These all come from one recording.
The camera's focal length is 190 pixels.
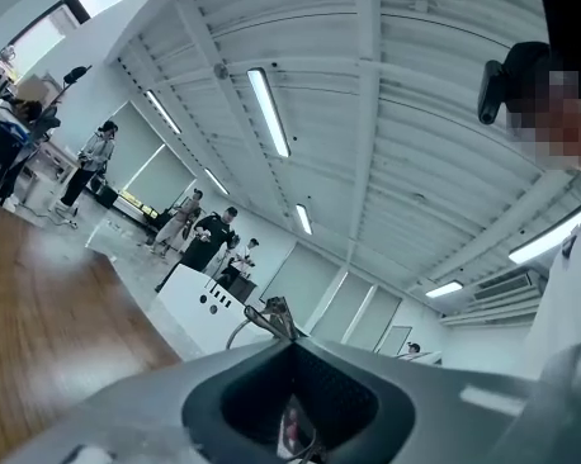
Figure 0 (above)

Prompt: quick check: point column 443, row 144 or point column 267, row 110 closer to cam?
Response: point column 443, row 144

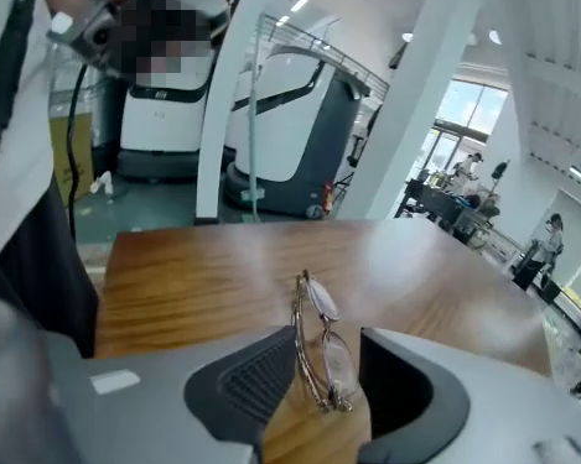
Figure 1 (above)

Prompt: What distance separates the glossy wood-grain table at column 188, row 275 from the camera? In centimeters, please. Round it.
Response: 21 centimeters

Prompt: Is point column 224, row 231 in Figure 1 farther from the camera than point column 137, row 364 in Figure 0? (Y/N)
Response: N

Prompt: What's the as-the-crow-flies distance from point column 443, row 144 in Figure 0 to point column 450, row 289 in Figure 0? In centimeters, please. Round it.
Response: 244 centimeters

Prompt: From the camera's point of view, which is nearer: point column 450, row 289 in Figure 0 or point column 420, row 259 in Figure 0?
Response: point column 450, row 289 in Figure 0

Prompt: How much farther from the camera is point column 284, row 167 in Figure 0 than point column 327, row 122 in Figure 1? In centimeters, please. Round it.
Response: 236 centimeters

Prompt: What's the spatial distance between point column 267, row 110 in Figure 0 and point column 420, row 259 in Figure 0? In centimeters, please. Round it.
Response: 348 centimeters

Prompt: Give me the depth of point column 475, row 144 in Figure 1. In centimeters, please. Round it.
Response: 346 centimeters

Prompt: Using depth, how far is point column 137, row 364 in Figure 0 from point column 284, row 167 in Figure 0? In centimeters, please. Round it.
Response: 345 centimeters

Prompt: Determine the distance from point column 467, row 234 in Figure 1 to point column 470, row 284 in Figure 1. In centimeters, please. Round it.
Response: 204 centimeters

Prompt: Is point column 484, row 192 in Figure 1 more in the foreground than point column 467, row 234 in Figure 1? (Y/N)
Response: N

